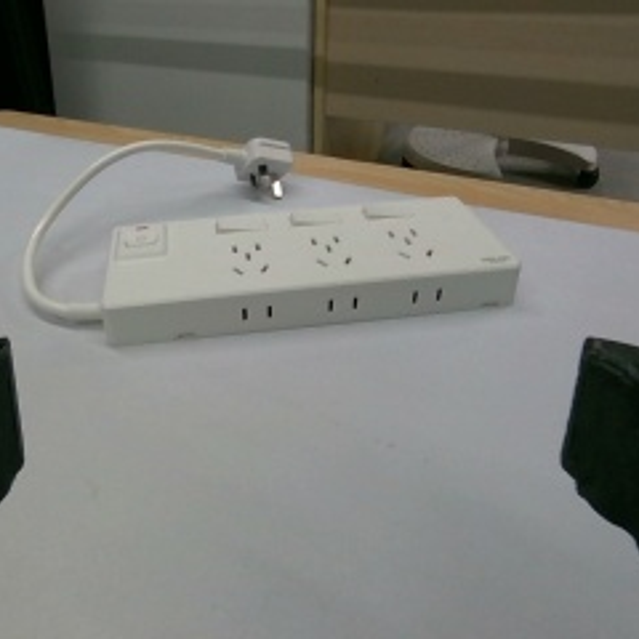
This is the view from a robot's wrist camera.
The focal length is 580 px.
[INFO] the power strip seen at 307,267 length: 20.8 cm
[INFO] larger camera distance the power strip seen at 307,267 or the plug seen at 264,161: the plug
[INFO] range the plug seen at 264,161 to the power strip seen at 307,267: 14.1 cm
